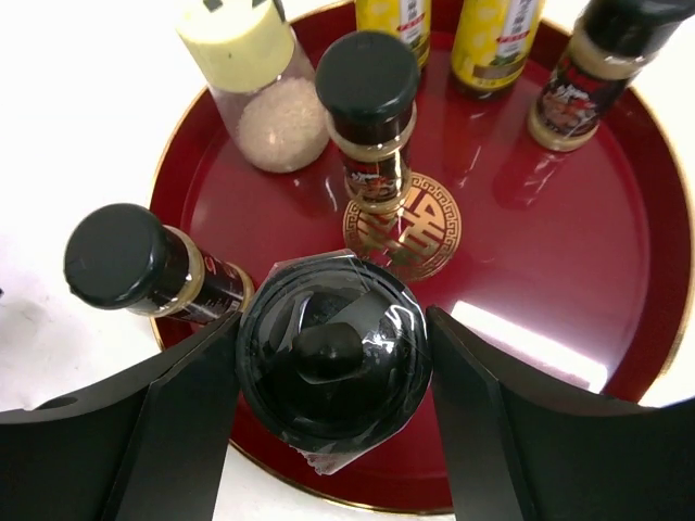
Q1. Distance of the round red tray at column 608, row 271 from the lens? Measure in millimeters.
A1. around 236 millimetres

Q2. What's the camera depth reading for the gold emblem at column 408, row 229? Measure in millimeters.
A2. around 256 millimetres

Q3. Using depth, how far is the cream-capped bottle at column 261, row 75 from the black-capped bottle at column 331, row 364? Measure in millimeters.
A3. around 147 millimetres

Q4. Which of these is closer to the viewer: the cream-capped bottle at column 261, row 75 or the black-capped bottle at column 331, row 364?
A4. the black-capped bottle

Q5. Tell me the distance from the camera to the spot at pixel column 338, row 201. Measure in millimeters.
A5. around 265 millimetres

